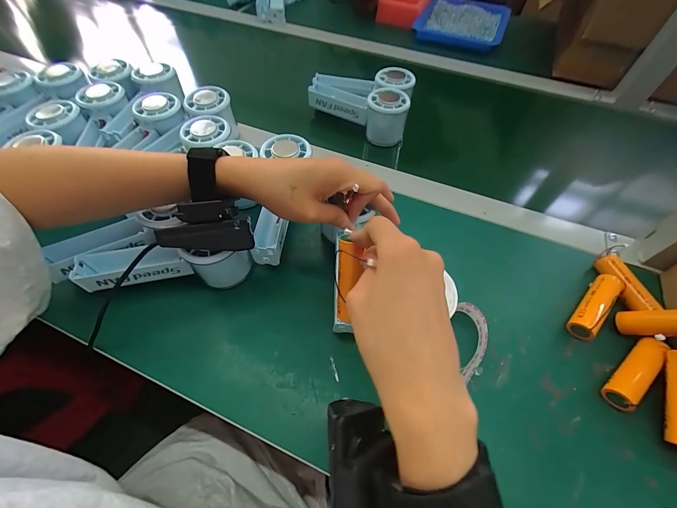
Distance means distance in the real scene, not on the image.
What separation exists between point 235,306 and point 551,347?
1.000ft

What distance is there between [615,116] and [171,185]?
2.334 feet

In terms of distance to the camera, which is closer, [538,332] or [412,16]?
[538,332]

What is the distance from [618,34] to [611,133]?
0.541 feet

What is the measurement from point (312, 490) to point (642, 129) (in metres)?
0.769

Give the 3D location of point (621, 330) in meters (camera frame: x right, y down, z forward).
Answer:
(0.264, 0.071, 0.285)

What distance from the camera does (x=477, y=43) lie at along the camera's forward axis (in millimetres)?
608

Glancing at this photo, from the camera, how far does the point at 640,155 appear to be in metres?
0.562

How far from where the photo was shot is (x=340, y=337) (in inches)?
11.31

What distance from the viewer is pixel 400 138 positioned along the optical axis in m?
0.446

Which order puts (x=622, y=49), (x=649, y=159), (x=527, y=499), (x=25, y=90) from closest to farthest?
1. (x=527, y=499)
2. (x=25, y=90)
3. (x=622, y=49)
4. (x=649, y=159)

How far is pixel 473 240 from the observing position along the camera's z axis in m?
0.339

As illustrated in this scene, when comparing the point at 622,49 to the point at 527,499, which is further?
the point at 622,49

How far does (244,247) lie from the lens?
0.834 ft

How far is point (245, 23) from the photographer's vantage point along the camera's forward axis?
2.198ft

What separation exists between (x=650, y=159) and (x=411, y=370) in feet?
2.326

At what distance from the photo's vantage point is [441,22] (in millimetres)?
639

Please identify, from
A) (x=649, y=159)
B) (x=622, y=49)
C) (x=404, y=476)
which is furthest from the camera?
(x=649, y=159)

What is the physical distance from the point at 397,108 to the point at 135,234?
33.7 cm

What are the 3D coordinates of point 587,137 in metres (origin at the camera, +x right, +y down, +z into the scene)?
(0.488, -0.228, 0.599)

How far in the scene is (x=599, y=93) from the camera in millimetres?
528

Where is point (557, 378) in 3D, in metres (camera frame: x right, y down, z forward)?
(0.191, 0.108, 0.266)

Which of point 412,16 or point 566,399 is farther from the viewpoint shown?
point 412,16
